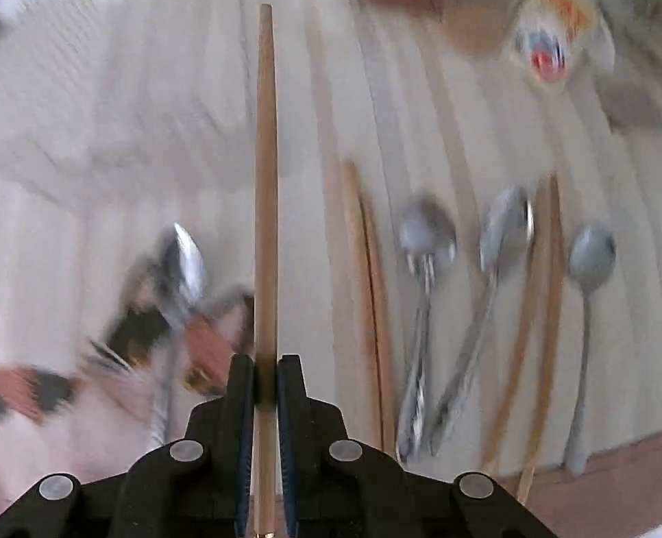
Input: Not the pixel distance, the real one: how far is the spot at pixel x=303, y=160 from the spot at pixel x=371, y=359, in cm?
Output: Around 13.6 centimetres.
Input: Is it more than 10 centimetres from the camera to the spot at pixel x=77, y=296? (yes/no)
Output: Yes
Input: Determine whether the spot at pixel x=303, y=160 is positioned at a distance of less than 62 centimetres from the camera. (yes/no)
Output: Yes
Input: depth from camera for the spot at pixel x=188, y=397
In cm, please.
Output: Around 24.1 centimetres.
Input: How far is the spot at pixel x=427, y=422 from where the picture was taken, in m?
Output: Depth: 0.234 metres.
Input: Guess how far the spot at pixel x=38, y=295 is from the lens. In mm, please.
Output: 259 millimetres.
